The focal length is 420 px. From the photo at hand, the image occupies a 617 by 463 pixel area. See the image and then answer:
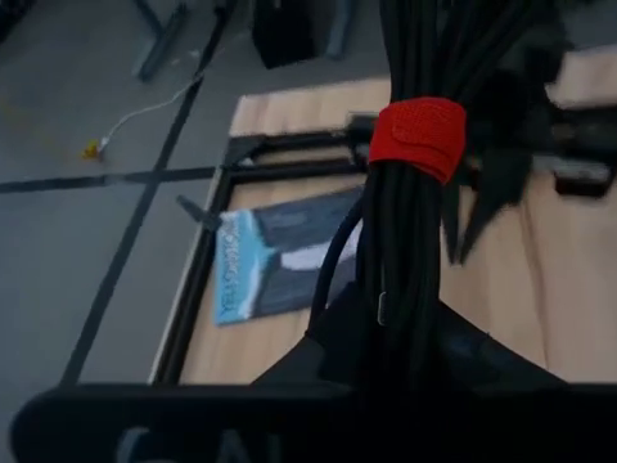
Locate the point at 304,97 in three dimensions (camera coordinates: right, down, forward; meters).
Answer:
(-0.006, -0.216, 0.675)

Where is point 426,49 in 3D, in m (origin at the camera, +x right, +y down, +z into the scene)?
(0.030, -0.046, 0.102)

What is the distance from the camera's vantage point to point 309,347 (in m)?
0.071

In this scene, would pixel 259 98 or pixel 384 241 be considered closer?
pixel 384 241

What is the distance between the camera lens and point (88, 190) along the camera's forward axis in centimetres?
222.6

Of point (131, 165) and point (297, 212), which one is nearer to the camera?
point (297, 212)

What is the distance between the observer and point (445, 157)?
9.3 cm

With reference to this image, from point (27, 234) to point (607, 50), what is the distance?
2.454 m

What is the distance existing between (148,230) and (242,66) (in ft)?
3.609

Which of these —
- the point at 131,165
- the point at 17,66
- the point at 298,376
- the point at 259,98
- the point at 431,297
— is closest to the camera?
the point at 298,376

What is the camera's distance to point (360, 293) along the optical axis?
0.301 ft

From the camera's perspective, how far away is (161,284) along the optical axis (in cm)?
172.6

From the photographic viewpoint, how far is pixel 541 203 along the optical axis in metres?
0.450

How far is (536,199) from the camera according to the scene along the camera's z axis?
1.492ft

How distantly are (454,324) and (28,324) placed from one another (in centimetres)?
216.0

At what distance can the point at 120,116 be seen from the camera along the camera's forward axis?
251.3 cm

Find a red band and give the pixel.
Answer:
[415, 135]

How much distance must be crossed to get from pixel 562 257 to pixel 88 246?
2.029m
